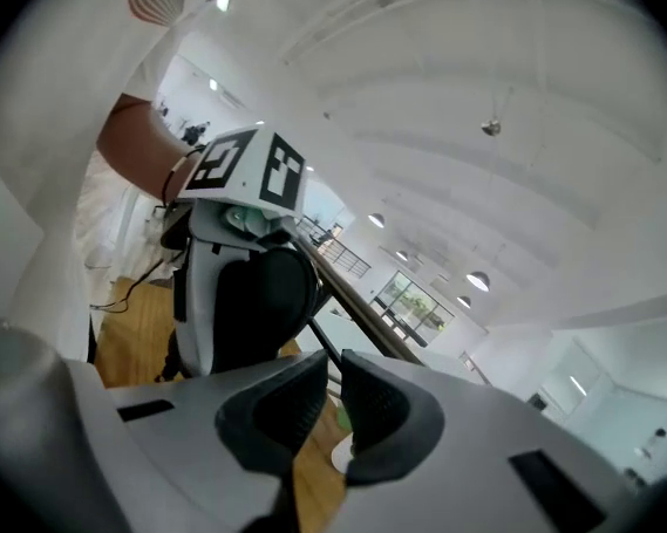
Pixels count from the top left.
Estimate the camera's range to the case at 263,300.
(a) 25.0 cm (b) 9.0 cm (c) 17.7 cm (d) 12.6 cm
(d) 12.6 cm
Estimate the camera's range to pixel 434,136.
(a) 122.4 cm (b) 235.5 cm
(b) 235.5 cm
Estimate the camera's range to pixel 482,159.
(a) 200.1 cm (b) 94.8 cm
(a) 200.1 cm
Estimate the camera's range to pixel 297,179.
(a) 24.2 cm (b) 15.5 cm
(b) 15.5 cm
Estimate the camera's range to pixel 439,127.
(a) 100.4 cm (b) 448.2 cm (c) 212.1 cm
(c) 212.1 cm
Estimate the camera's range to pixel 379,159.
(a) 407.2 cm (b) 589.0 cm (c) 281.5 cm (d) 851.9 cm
(a) 407.2 cm
